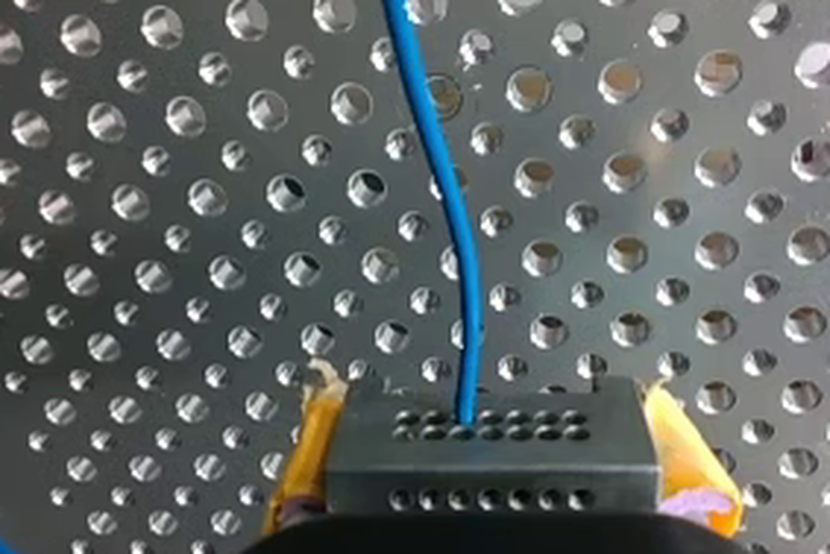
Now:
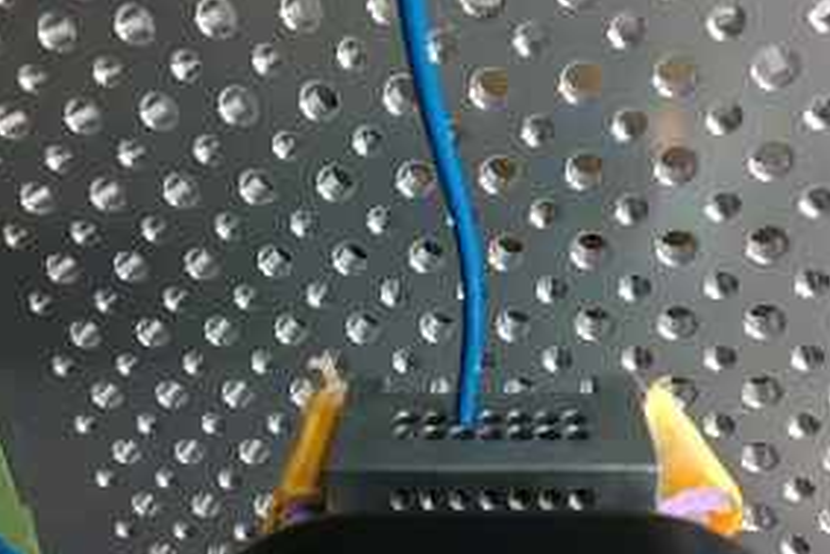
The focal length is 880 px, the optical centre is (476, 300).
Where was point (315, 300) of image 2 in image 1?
[270, 313]
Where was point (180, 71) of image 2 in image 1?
[127, 83]
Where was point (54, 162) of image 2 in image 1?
[2, 176]
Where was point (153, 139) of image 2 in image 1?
[102, 151]
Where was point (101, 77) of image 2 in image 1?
[48, 89]
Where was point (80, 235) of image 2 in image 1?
[30, 250]
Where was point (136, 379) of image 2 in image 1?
[89, 395]
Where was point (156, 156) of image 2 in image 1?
[105, 168]
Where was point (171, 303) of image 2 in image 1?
[123, 317]
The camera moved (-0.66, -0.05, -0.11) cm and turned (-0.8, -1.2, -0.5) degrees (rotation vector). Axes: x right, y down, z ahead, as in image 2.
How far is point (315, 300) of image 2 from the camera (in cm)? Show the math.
In image 1: (270, 313)
Lens distortion: small
With the camera's turn undone = (270, 313) rotated by (0.8, 1.2, 0.5) degrees = (289, 299)
Parallax in x = 289 − 315 = -26 px
Pixels from centre = 289 − 476 = -187 px
Depth = (focal length × move right − pixels from centre × move ahead) ÷ parallax = (880 × (-0.66) − (-187) × (-0.11)) ÷ (-26) = (-580.8 − 20.57) ÷ (-26) = -601.37 ÷ (-26) = 23.1 cm
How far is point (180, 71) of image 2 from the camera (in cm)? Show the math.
In image 1: (127, 83)
Lens distortion: small
With the camera's turn undone = (127, 83) rotated by (0.8, 1.2, 0.5) degrees = (149, 69)
Parallax in x = 149 − 180 = -31 px
Pixels from centre = 149 − 476 = -327 px
Depth = (focal length × move right − pixels from centre × move ahead) ÷ parallax = (880 × (-0.66) − (-327) × (-0.11)) ÷ (-31) = (-580.8 − 35.97) ÷ (-31) = -616.77 ÷ (-31) = 19.9 cm
